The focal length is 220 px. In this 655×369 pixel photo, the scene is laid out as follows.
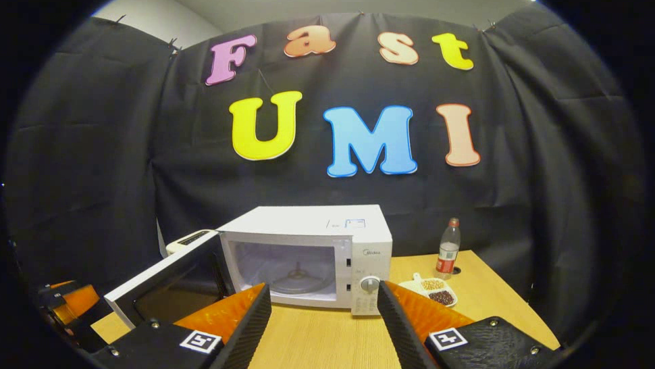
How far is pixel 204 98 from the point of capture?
834mm

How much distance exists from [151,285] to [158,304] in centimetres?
4.0

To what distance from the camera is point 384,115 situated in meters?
0.787

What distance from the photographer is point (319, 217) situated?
596mm

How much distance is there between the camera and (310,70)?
0.802 meters

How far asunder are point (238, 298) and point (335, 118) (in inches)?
31.06

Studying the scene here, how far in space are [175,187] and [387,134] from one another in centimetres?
98.8

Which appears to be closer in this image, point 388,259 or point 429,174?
point 388,259

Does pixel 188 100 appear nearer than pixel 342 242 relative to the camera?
No

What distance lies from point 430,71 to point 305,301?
108.2cm

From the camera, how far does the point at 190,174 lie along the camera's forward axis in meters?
0.847

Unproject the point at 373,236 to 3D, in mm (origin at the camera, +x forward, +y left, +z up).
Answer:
(420, -95, -118)

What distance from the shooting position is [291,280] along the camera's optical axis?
1.760 ft

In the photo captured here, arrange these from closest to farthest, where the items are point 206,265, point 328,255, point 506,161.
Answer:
1. point 206,265
2. point 328,255
3. point 506,161

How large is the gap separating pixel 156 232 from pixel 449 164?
1.437 metres

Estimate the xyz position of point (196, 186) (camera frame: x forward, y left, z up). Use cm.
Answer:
(84.7, 59.1, -0.1)

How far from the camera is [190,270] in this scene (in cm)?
32.1

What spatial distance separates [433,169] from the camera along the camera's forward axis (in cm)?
77.4

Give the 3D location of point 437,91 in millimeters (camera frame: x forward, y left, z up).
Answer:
(764, -470, 457)

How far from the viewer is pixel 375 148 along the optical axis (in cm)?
79.3

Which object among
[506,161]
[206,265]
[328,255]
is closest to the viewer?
[206,265]

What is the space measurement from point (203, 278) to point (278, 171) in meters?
0.542

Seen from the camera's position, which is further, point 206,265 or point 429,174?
point 429,174
